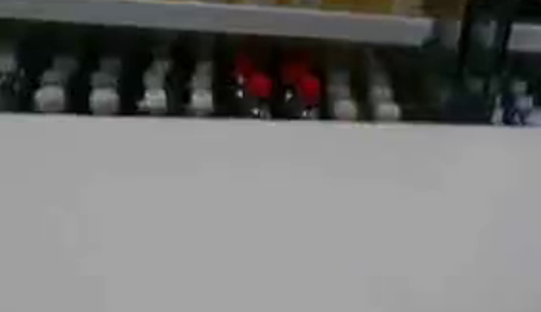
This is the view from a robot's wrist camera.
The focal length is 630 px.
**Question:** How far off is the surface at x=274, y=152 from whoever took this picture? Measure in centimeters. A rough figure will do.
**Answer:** 41 cm

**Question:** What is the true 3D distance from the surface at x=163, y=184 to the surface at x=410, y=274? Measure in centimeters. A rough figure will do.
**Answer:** 15 cm

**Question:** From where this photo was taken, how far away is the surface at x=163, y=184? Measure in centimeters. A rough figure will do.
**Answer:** 37 cm

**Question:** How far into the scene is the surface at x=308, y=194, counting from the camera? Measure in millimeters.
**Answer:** 370 mm

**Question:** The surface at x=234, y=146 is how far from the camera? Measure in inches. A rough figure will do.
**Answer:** 16 in

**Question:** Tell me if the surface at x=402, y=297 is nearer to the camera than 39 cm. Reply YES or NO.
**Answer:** YES

